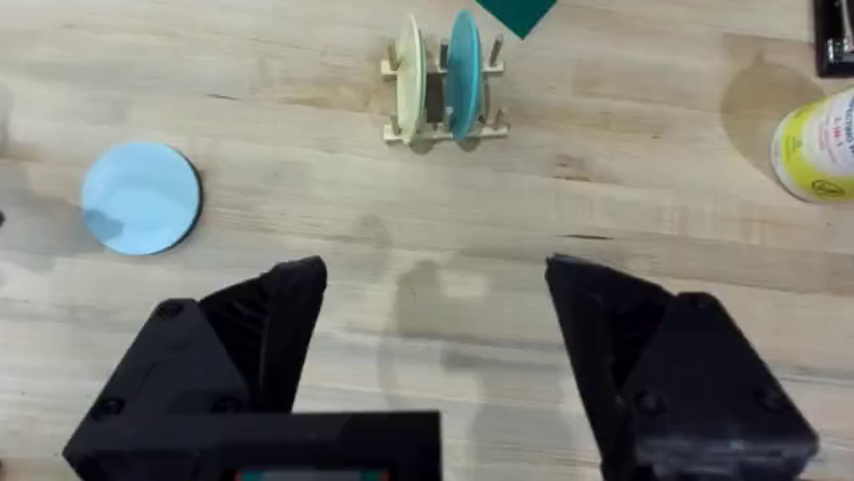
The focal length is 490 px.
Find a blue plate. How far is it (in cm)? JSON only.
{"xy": [140, 199], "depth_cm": 49.1}
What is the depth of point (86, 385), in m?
0.480
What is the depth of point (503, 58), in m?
0.520
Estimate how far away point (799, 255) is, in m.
0.513
